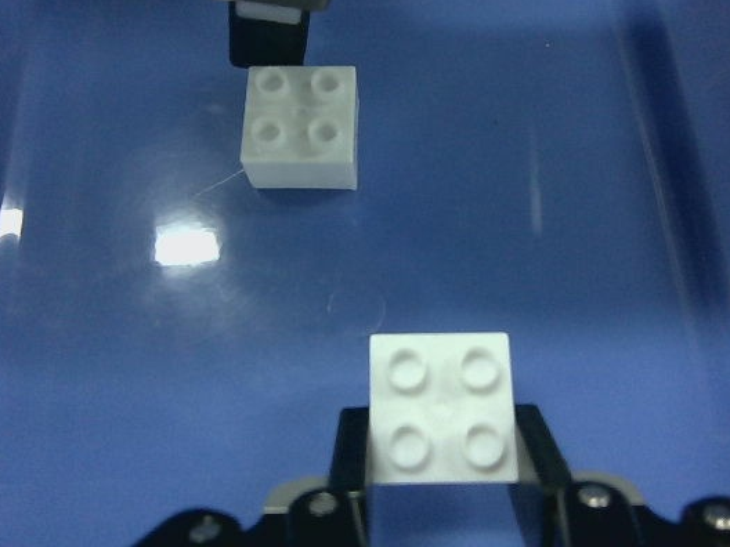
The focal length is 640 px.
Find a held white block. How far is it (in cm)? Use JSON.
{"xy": [441, 406], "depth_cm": 13.9}
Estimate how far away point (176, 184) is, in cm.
19.9
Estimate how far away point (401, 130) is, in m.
0.206
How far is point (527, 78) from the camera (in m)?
0.213
